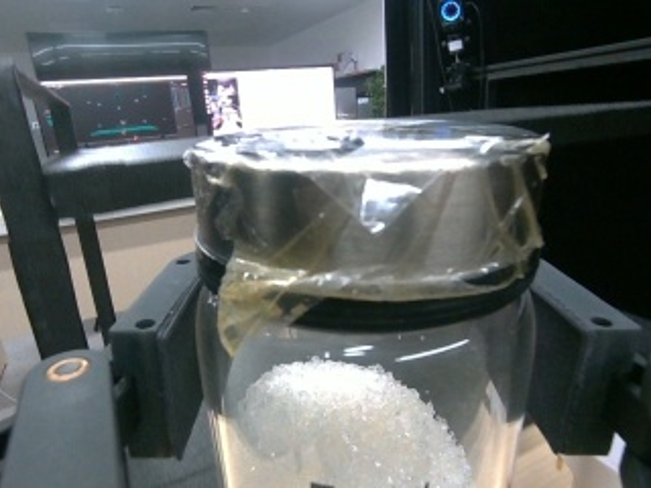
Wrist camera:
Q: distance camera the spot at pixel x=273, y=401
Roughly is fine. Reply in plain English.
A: Seen from the camera, the spot at pixel x=273, y=401 lies at a depth of 3 inches.
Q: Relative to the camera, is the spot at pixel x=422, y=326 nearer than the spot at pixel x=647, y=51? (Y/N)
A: Y.
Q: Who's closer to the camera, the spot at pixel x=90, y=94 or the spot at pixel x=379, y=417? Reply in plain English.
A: Looking at the spot at pixel x=90, y=94 and the spot at pixel x=379, y=417, what sits nearer the lens is the spot at pixel x=379, y=417.
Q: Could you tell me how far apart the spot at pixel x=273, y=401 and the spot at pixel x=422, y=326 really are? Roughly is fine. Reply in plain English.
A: The direct distance between the spot at pixel x=273, y=401 and the spot at pixel x=422, y=326 works out to 1 inch.
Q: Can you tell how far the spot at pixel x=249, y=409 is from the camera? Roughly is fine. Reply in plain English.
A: In this image, the depth of the spot at pixel x=249, y=409 is roughly 3 inches.
